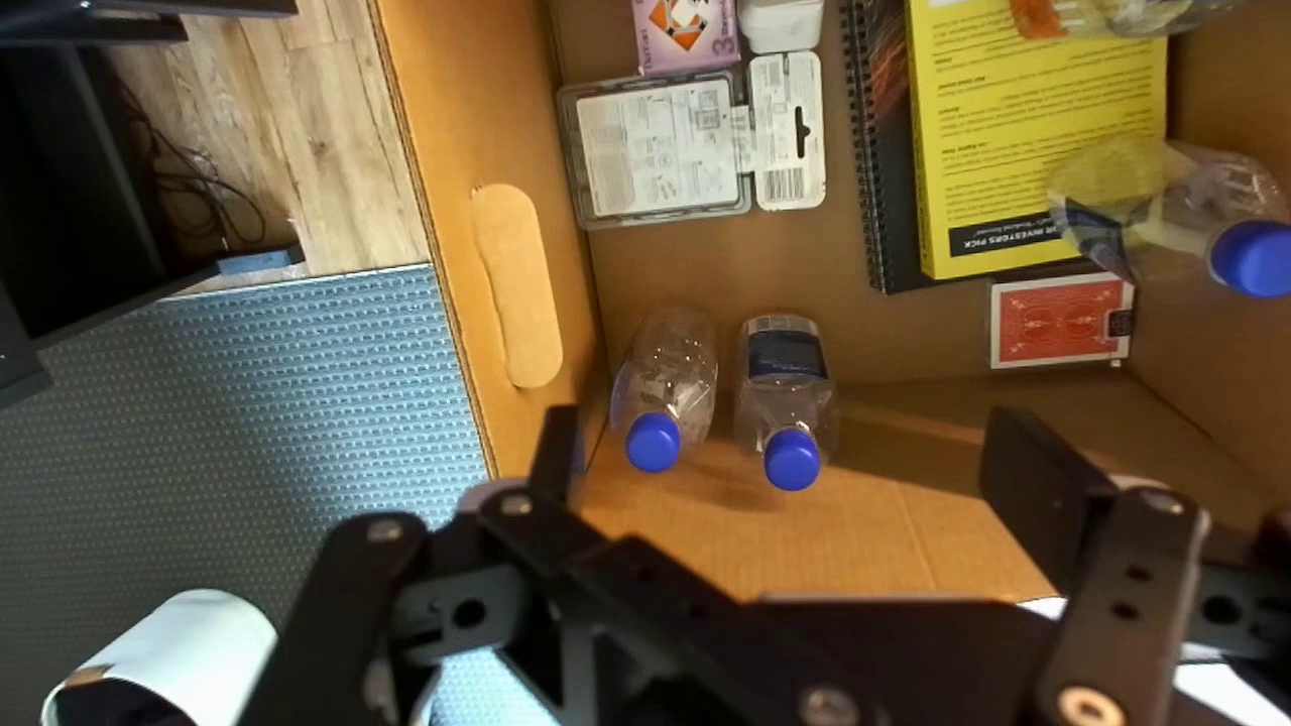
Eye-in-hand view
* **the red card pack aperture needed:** 63 mm
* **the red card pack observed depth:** 520 mm
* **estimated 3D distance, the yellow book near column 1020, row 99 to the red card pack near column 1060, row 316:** 159 mm
